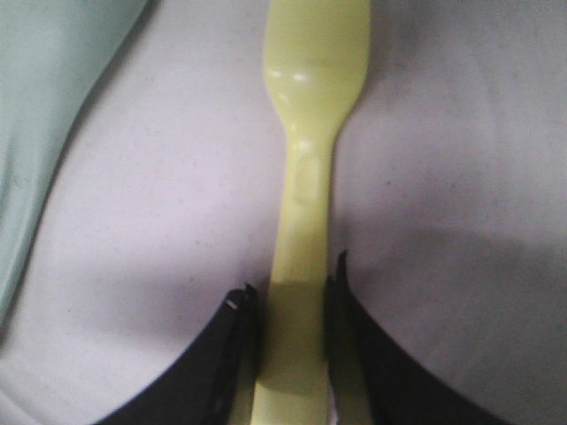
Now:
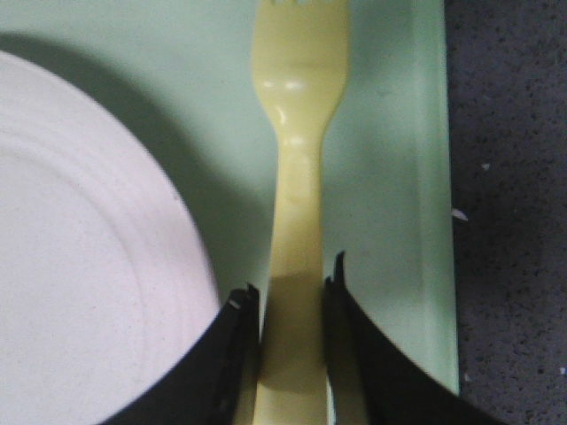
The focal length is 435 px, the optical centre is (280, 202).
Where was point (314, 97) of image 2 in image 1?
moved
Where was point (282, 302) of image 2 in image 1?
moved
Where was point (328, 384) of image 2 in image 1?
moved
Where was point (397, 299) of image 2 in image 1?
out of view
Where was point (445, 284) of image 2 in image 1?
out of view
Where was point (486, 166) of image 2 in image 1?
out of view
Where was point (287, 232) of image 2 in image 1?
moved
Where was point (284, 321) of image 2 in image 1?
moved
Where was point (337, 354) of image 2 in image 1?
on the gripper
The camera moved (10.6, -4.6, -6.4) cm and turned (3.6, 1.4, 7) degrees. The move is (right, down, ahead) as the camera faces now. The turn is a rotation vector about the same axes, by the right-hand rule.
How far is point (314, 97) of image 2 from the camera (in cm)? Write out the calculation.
In image 1: it moved, so can't triangulate
Estimated depth ~ 11.5 cm
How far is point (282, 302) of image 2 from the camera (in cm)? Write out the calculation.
In image 1: it moved, so can't triangulate
Estimated depth ~ 11.2 cm
